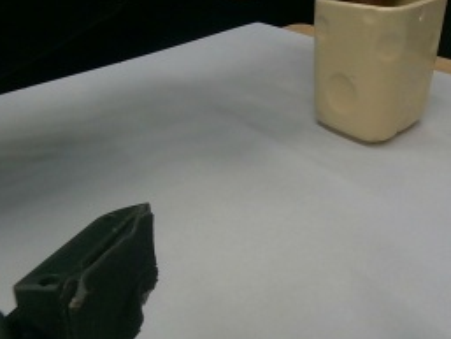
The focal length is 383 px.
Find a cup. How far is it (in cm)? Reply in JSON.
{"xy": [378, 64], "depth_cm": 27.8}
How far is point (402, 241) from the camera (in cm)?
23.9
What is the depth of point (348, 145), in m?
0.330
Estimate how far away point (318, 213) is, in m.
0.264
